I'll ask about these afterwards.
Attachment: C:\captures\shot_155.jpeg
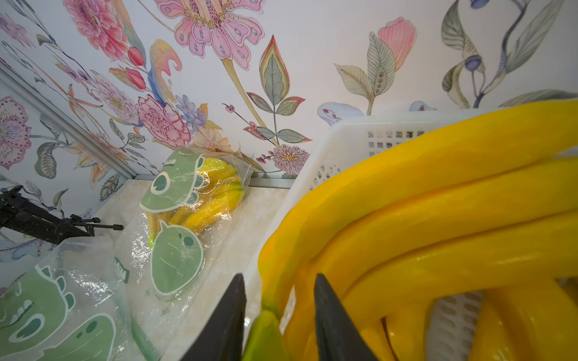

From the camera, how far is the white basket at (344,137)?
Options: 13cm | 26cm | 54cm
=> 26cm
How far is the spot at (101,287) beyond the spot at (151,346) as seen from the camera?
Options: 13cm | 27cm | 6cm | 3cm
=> 13cm
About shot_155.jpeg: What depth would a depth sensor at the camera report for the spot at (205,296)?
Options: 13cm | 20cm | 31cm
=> 31cm
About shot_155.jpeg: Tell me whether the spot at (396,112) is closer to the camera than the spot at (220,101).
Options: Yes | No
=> Yes
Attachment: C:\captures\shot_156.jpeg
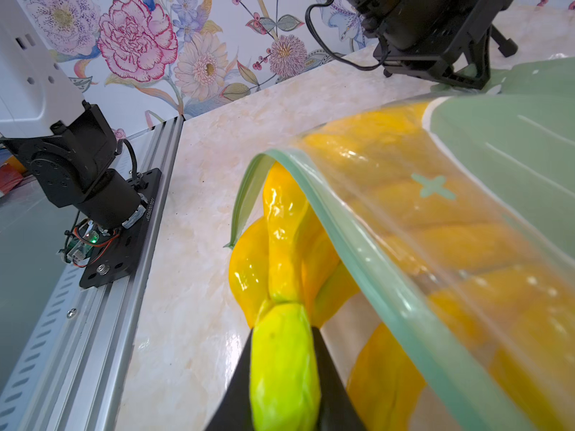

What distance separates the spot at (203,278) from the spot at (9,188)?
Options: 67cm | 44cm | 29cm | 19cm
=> 67cm
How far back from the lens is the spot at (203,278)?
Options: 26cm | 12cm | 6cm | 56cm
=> 26cm
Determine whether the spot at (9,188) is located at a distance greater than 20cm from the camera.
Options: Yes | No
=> Yes
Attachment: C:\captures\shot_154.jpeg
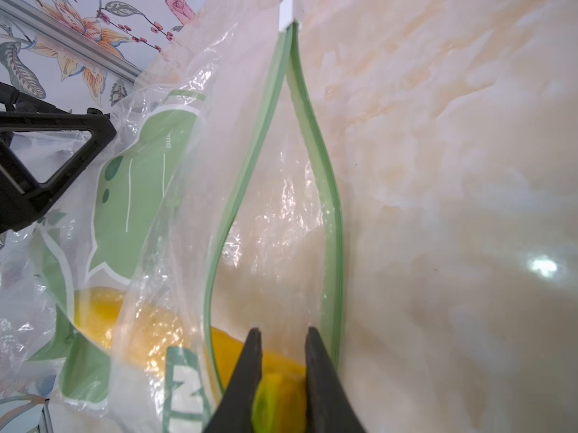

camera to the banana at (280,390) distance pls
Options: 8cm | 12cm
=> 8cm
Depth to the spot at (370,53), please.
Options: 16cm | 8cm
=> 16cm
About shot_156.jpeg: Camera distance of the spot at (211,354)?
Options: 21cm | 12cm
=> 21cm
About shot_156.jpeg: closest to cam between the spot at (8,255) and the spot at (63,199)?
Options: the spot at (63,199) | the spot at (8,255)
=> the spot at (63,199)
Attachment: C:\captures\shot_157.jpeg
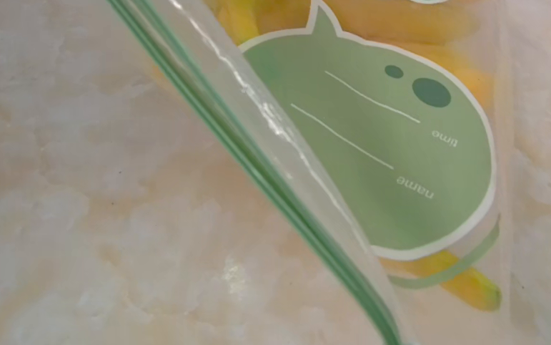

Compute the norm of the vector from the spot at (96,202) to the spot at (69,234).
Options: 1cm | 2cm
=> 2cm
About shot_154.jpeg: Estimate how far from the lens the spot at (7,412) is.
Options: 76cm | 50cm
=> 50cm
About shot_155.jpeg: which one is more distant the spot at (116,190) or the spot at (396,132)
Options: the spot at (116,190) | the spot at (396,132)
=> the spot at (116,190)
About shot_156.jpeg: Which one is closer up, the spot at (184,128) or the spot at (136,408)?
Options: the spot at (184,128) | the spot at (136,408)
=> the spot at (136,408)
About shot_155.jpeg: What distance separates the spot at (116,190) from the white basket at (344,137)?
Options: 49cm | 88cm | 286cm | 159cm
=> 88cm
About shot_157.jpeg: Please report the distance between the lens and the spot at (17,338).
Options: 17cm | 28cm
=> 28cm
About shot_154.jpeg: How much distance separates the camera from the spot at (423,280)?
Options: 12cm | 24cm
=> 12cm
